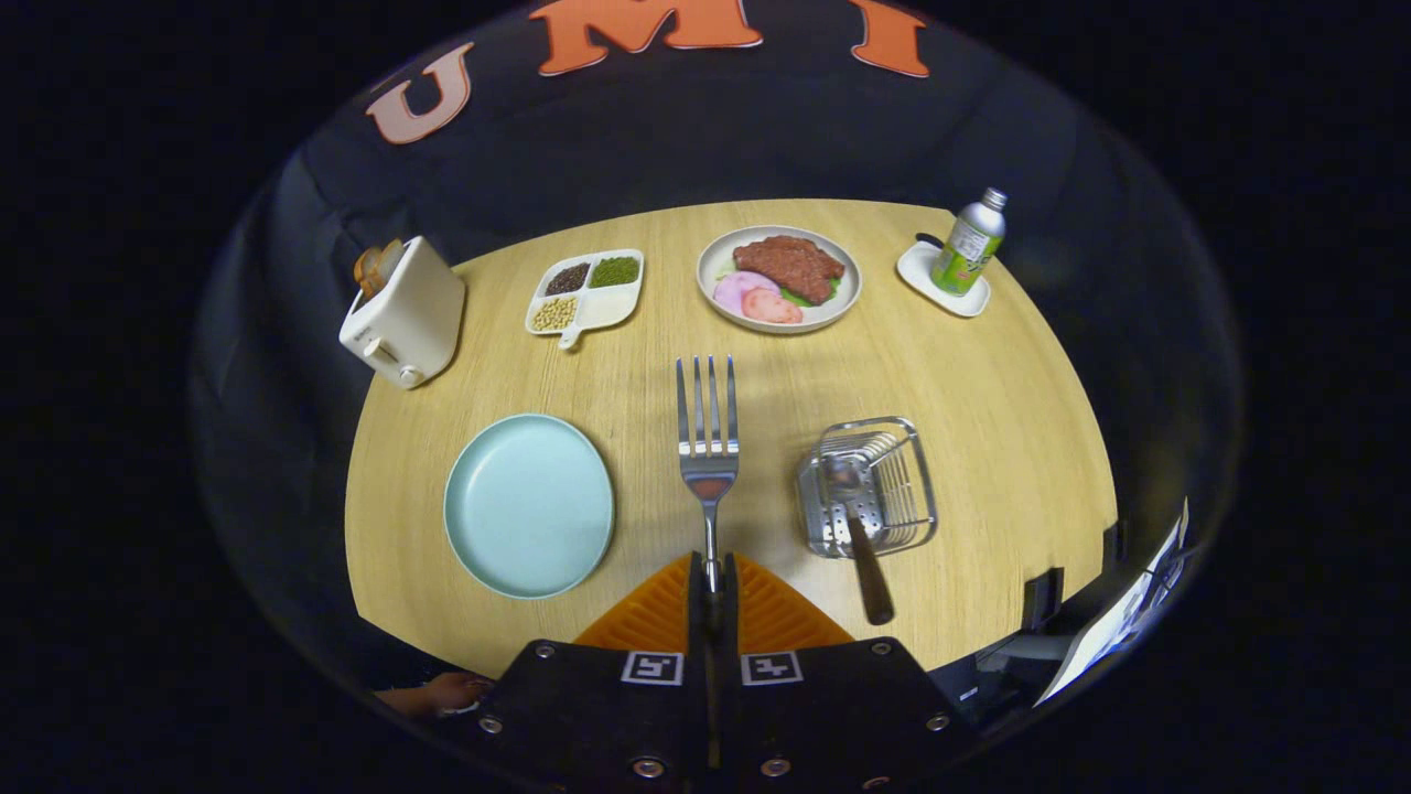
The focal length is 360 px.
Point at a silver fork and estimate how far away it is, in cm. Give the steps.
Position in the image: (722, 470)
Opposite edges: (681, 475), (736, 473)
Apparent span = √((736 - 681)² + (475 - 473)²) = 55 px
True span ≈ 2.3 cm
Distance from the camera = focal length × true span / apparent span = 360 × 2.3 / 55 = 15.1 cm
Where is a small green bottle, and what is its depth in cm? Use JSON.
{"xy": [977, 233], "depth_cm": 29.2}
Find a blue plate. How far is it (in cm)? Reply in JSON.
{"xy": [526, 486], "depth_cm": 34.4}
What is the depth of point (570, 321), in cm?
44.1
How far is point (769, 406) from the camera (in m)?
0.368
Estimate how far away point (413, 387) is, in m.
0.431
